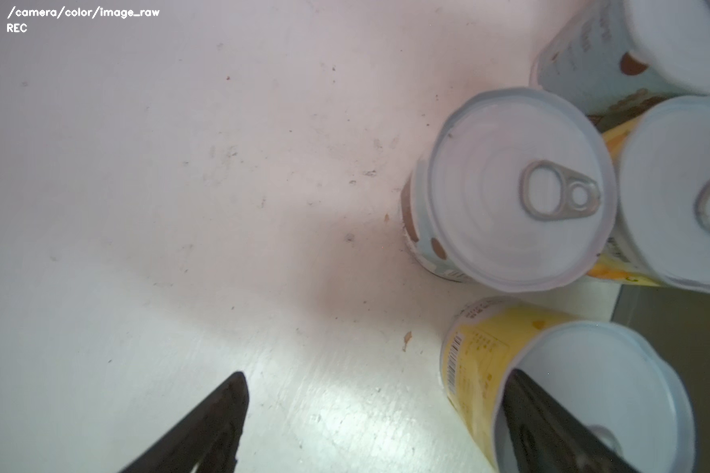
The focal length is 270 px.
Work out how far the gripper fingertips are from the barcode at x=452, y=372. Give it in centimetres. 5.8 cm
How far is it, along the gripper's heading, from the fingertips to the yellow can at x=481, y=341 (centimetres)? 2.3 cm
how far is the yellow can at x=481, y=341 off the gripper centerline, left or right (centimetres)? right: 4.9 cm
